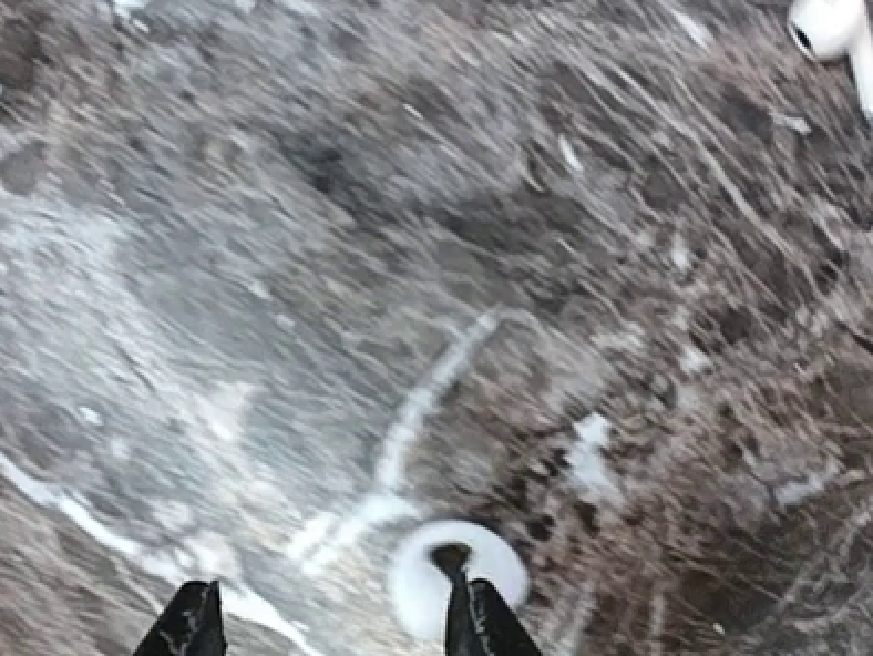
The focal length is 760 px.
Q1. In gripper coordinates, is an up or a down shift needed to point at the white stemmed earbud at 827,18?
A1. You'd move up.

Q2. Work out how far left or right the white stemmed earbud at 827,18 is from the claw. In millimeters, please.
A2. Looks like 103mm right.

